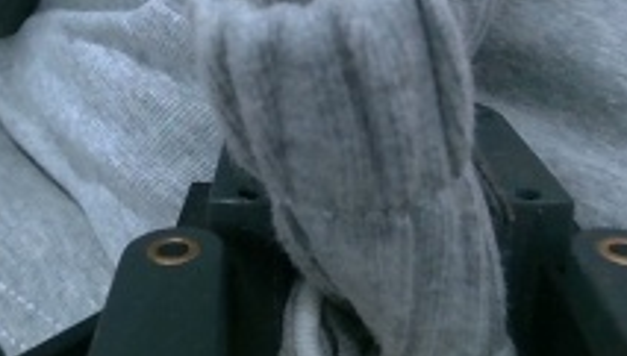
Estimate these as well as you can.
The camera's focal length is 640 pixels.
Q1. What is the Euclidean distance between the surface at (x=66, y=166) and the surface at (x=172, y=189)?
A1. 0.031 m

Q2. The surface at (x=66, y=166): how much farther than the surface at (x=210, y=292)?
A2. 0.059 m

Q3. What's the camera's distance to the surface at (x=319, y=278)?
A3. 0.076 m

Q4. Checking: how far is the surface at (x=498, y=292) from the surface at (x=169, y=204)?
A4. 0.059 m

Q5. Pick the farther one: the surface at (x=172, y=189) or the surface at (x=498, y=292).
A5. The surface at (x=172, y=189)

Q6. how far away is the surface at (x=169, y=204) from the camera in this shot
A6. 0.110 m

Q7. I need to know if the surface at (x=607, y=127) is closer than 0.2 m to the camera. Write 1 for yes and 0 for no.
A7. 1

